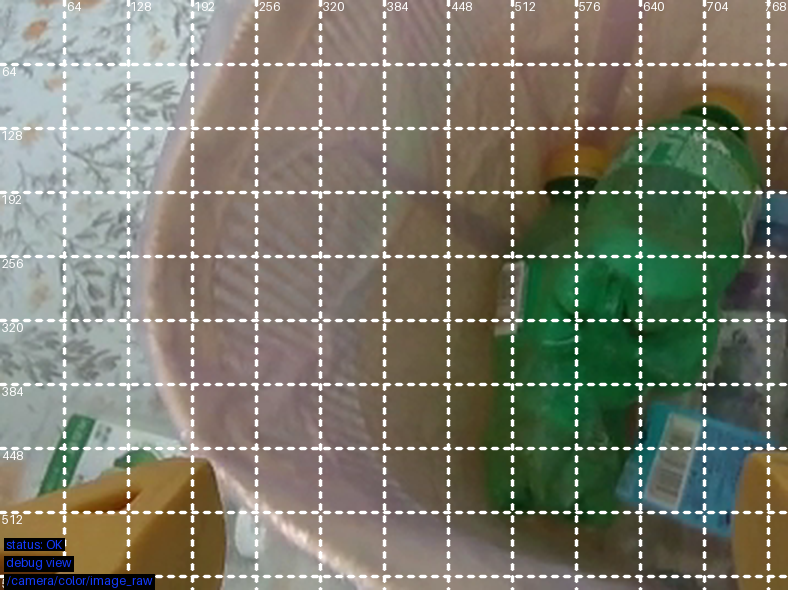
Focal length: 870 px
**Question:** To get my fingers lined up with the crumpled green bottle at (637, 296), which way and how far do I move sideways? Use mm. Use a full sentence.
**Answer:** With respect to the gripper tips, the lateral displacement of the crumpled green bottle at (637, 296) is 57 mm right.

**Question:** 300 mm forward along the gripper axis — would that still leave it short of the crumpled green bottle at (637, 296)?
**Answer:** no

